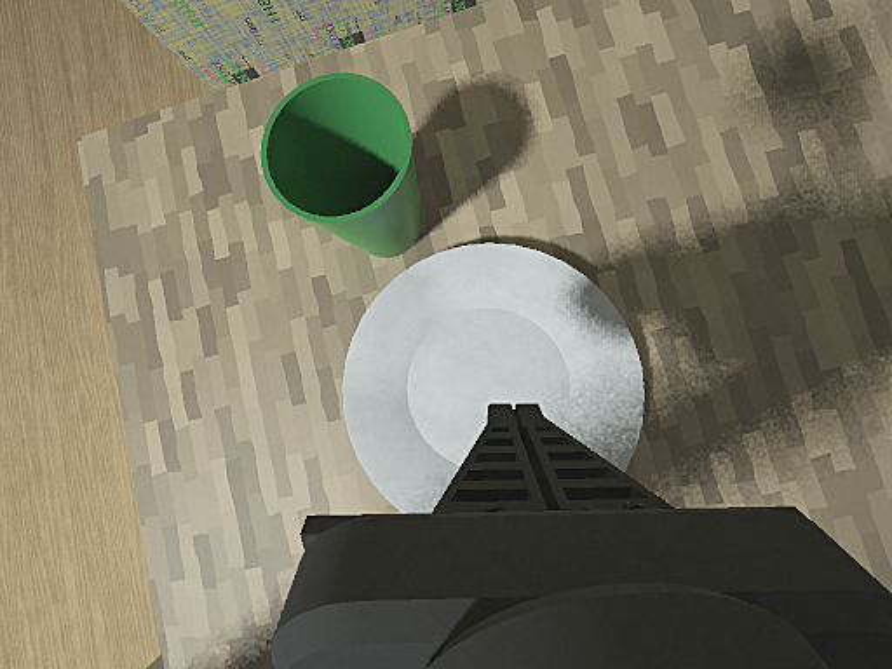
Would a 40 mm advance of the TCP along its approach vector fall short of the plate at 479,356? (yes/no) Yes
how far left right up down to get on the cup at 345,162
Measure in mm. 88 mm left, 99 mm up
TCP to the spot at pixel 579,32, side/vertical/depth components, in mm? 74 mm right, 187 mm up, 203 mm forward
For alignment with the spot at pixel 438,189, how much vertical motion in the tool frame does the gripper need, in mm? 82 mm up
Say whether I should move up or down, in my camera's view, to point at the spot at pixel 389,244. Up
What is the depth value of the cup at 345,162, in mm? 215 mm
